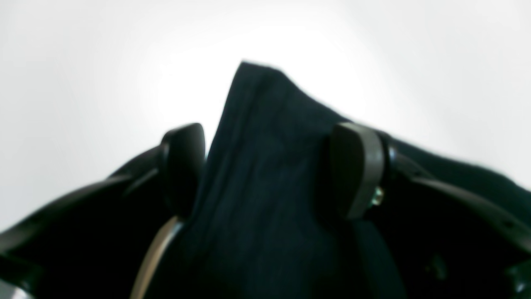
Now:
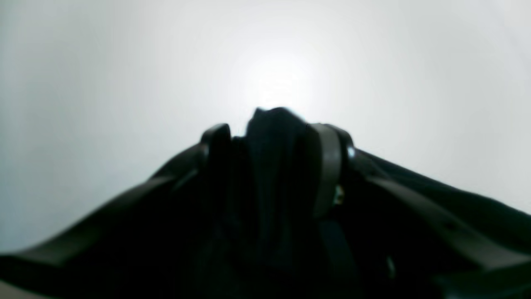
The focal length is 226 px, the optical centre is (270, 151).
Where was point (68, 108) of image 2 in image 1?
out of view
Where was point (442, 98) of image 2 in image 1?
out of view
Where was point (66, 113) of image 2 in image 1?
out of view
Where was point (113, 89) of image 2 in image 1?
out of view
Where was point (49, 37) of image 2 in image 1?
out of view
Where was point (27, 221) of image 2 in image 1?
out of view
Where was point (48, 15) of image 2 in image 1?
out of view
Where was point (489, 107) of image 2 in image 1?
out of view
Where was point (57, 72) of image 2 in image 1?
out of view
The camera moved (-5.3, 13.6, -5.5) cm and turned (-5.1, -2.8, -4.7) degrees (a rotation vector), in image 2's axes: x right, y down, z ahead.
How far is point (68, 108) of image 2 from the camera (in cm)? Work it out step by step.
In image 1: out of view, so can't triangulate
Estimated depth ≈ 14.0 cm
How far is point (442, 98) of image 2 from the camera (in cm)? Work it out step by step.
In image 1: out of view, so can't triangulate
Estimated depth ≈ 16.9 cm
